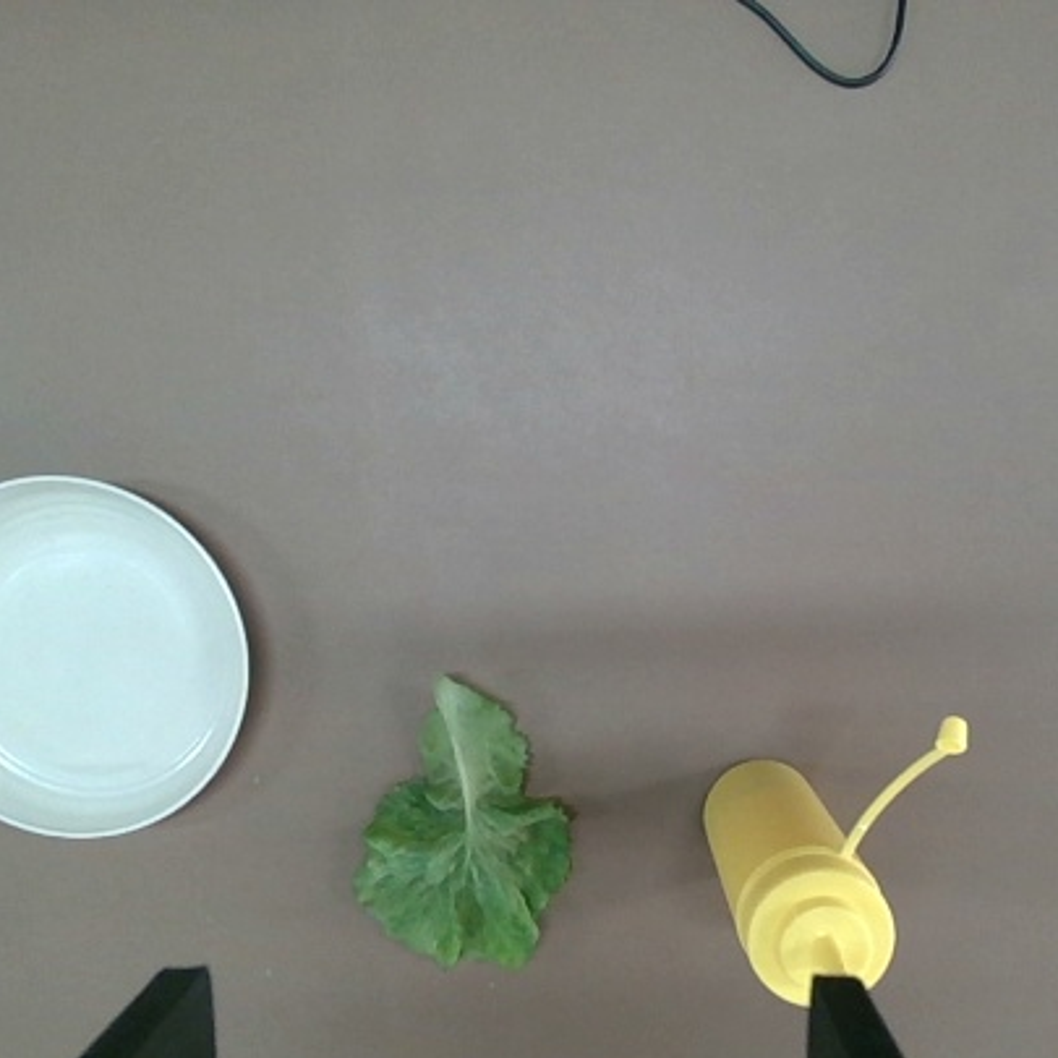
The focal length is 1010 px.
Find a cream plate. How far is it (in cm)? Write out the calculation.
Location: (64, 641)
Endpoints: (65, 479), (65, 834)
Span in the image = 834 − 479 = 355 px
Physical span ≈ 19.7 cm
Depth = focal length × physical span / span in the image = 1010 × 19.7 / 355 = 56.0 cm
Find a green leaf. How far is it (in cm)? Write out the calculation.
Location: (468, 855)
Endpoints: (418, 953), (524, 737)
Span in the image = √((524 − 418)² + (953 − 737)²) = 241 px
Physical span ≈ 14.0 cm
Depth = focal length × physical span / span in the image = 1010 × 14.0 / 241 = 58.7 cm
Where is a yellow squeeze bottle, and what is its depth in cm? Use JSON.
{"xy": [811, 913], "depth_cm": 40.7}
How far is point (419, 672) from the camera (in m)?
0.568
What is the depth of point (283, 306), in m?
0.538
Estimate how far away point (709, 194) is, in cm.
52.6
